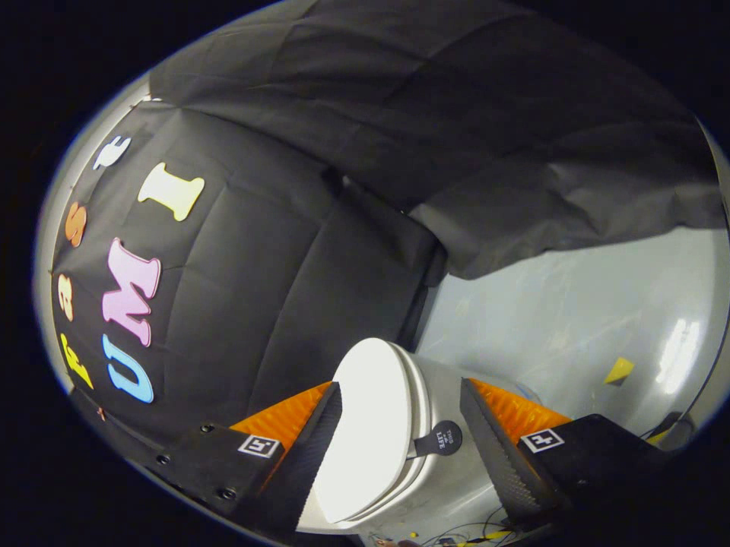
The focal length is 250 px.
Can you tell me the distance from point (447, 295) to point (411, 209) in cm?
35.6

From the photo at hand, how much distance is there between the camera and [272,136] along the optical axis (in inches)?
26.18

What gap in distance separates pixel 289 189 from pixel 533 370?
819 millimetres

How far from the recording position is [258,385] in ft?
2.12

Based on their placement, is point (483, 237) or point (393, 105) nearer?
point (393, 105)

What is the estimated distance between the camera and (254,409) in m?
0.64

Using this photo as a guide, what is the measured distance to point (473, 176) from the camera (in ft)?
1.89

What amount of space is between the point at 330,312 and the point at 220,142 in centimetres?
75.1

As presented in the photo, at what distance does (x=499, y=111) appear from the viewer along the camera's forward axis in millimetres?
353

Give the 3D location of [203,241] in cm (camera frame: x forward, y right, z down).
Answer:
(61.2, -47.5, -11.1)

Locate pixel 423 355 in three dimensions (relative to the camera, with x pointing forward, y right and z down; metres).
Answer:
(0.720, 0.178, 0.292)

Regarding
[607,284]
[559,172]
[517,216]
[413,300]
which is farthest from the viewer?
[413,300]

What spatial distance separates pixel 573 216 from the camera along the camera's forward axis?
1.328 ft

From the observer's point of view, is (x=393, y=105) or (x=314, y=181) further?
(x=314, y=181)

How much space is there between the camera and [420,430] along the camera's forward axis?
19.0 centimetres

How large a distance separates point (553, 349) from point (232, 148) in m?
1.06

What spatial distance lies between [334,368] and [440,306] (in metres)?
0.41

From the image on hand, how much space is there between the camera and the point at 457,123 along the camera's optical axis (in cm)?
43.2

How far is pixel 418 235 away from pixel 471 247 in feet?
0.64

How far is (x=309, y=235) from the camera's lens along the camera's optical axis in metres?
0.70

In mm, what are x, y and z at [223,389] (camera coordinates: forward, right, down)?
(622, -473, 409)

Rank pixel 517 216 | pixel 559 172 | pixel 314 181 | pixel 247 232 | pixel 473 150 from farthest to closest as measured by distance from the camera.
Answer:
1. pixel 314 181
2. pixel 247 232
3. pixel 517 216
4. pixel 473 150
5. pixel 559 172
